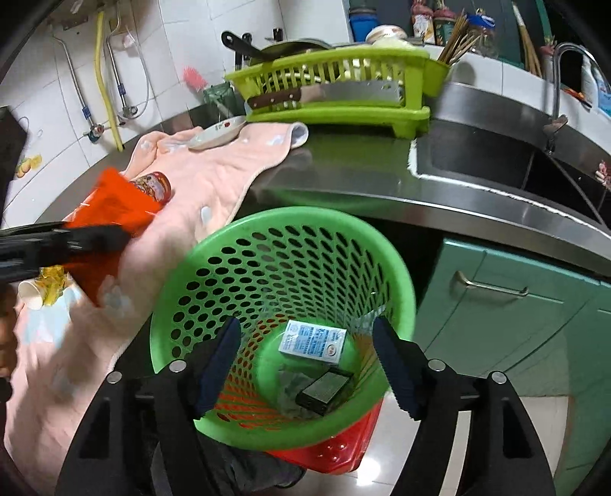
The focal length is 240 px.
[request] For this photo, is the spot at pixel (478, 373) or the spot at pixel (333, 168) closer to the camera?
[reply] spot at pixel (333, 168)
[request] Give a pixel on a packet, and its distance along the optical axis in cm.
[reply] (115, 214), 12.3 centimeters
[request] Locate the lime dish rack with one point.
[reply] (331, 115)
[request] Is it more than 48 centimeters from the camera to the spot at pixel (333, 103)? (Y/N)
[reply] N
[request] Determine whether the white-blue carton at (313, 340) or the spot at pixel (414, 228) is closer to the camera.
[reply] spot at pixel (414, 228)
[request] Locate any basket with one point.
[reply] (214, 244)
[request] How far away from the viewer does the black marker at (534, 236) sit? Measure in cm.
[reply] no black marker in view
